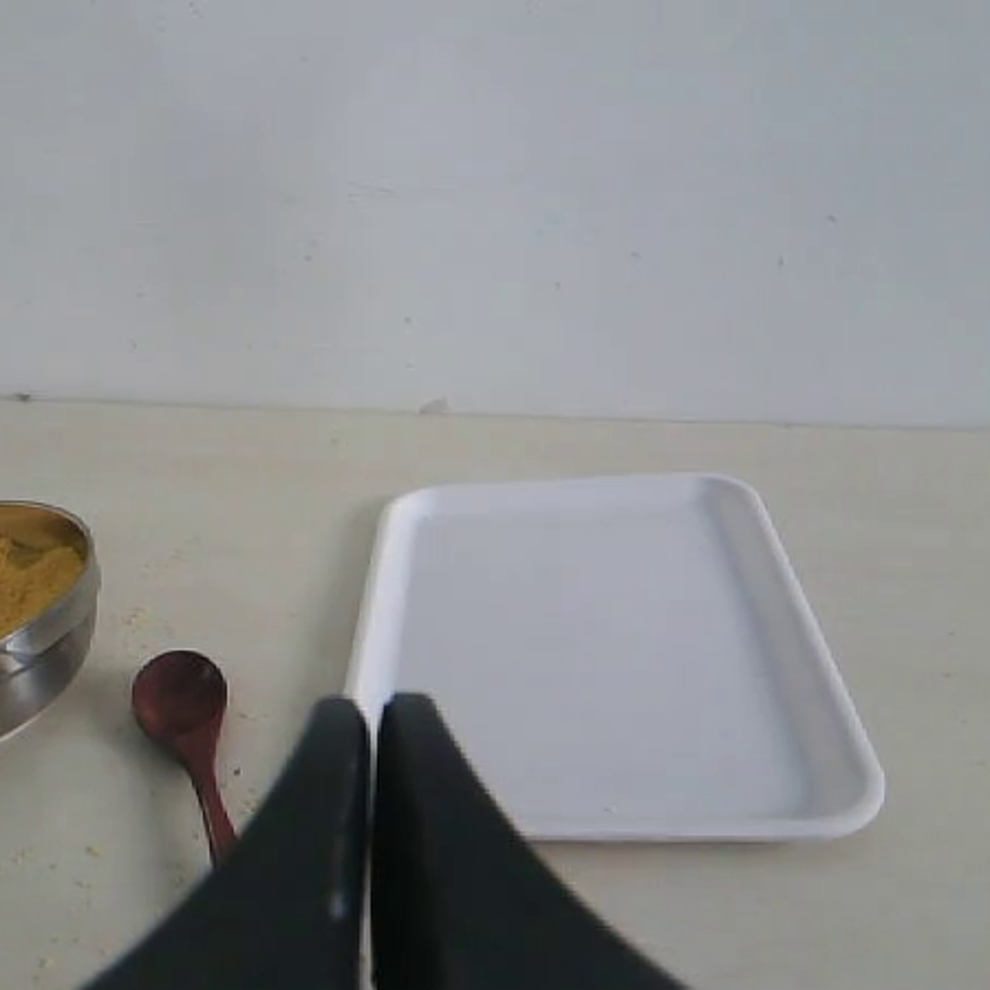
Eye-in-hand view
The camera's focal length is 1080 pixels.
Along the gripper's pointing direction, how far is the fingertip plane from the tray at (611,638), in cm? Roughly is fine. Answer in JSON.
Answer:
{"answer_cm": 33}
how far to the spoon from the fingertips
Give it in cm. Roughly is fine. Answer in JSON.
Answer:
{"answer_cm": 36}
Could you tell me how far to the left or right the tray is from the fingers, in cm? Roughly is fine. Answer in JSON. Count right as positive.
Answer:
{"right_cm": 11}
